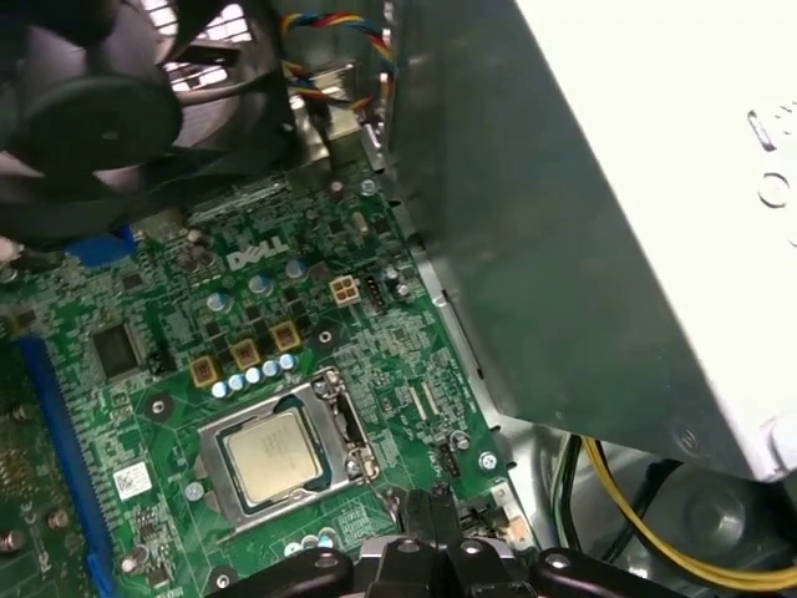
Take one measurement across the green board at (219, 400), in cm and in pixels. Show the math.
True span ≈ 15.9 cm
Endpoints: (85, 455), (438, 312)
Apparent span = sqrt((438 - 85)^2 + (455 - 312)^2) = 381 px
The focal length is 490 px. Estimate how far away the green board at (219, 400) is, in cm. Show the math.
Distance = focal length * true span / apparent span = 490 * 15.9 / 381 = 20.4 cm
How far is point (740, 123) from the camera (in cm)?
8.4
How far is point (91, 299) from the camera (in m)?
0.21
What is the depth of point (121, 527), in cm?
19.7
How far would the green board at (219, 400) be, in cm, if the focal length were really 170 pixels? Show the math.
Distance = focal length * true span / apparent span = 170 * 15.9 / 381 = 7.1 cm
